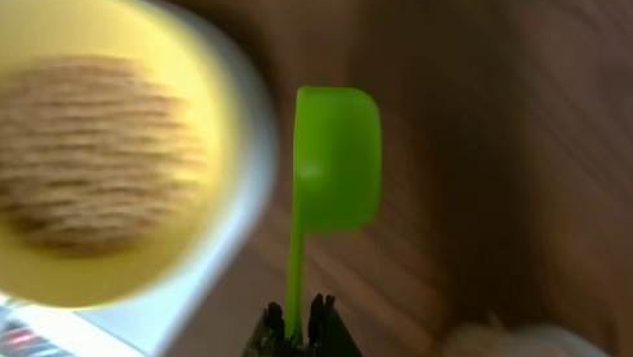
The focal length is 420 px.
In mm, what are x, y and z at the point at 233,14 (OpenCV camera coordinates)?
(-49, -96, 249)

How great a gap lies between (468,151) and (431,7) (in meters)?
0.101

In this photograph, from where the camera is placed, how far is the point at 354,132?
0.114m

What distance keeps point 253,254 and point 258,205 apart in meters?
0.031

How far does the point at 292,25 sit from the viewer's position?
0.261m

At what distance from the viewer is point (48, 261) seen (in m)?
0.172

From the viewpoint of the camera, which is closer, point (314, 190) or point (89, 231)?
point (314, 190)

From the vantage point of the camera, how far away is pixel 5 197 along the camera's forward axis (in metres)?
0.172

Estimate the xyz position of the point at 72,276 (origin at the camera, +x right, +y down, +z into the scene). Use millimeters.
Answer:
(-102, 41, 167)

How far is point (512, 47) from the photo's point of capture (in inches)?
12.46

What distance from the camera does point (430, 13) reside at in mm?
293

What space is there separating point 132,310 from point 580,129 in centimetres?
34.3

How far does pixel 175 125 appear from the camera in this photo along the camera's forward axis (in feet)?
0.638

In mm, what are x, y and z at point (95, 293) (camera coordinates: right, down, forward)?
(-86, 45, 158)

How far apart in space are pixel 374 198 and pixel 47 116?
0.492 ft

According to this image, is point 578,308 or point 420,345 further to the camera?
point 578,308

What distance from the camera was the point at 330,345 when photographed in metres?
0.072

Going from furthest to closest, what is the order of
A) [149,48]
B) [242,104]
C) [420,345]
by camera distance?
[420,345] > [242,104] > [149,48]

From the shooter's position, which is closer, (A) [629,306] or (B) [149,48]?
(B) [149,48]

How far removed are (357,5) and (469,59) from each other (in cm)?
9.0

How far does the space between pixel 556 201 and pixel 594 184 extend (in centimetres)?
4.0

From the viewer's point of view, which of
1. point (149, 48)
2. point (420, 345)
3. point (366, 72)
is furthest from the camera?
point (420, 345)

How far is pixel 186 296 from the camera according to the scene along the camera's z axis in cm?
22.4
